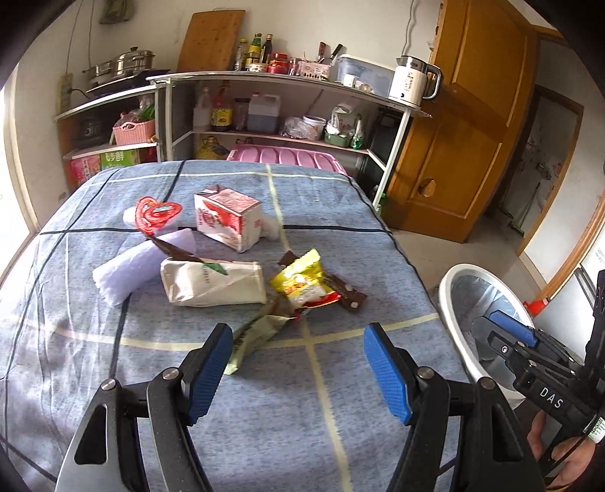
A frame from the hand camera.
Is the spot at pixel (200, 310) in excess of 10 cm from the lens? yep
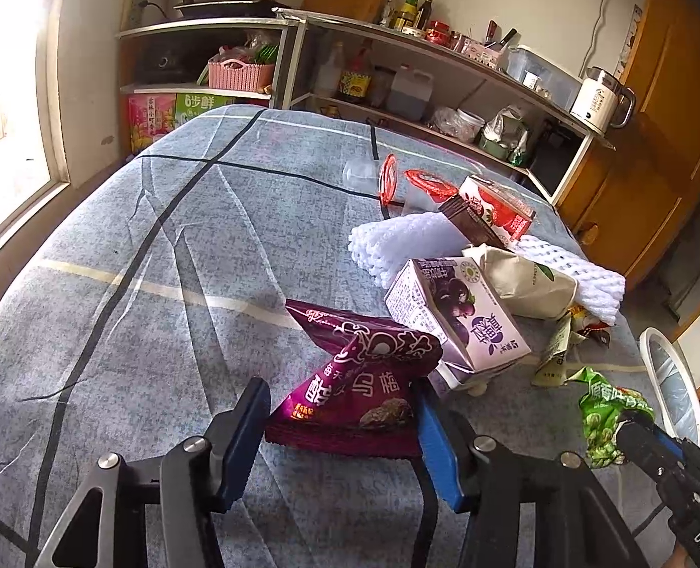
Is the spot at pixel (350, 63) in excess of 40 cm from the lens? yep
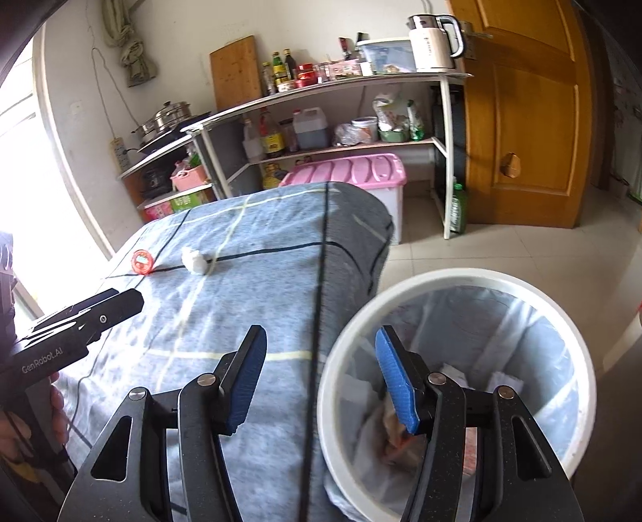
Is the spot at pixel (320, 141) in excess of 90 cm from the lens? yep
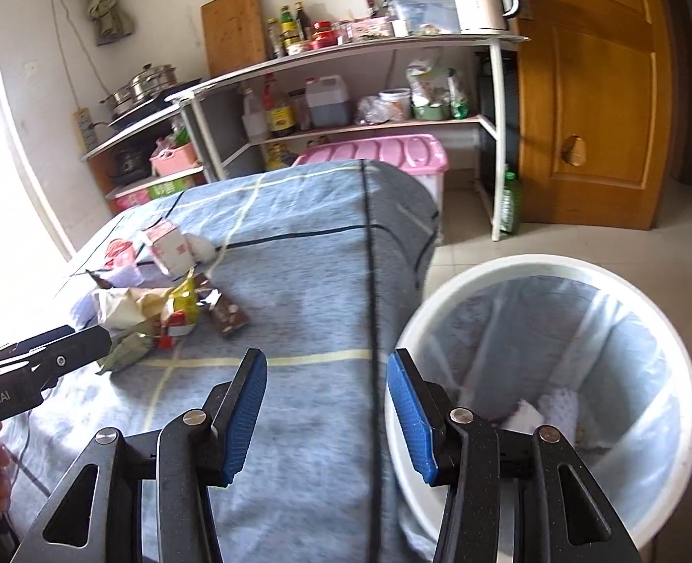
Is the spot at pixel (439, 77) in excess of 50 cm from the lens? yep
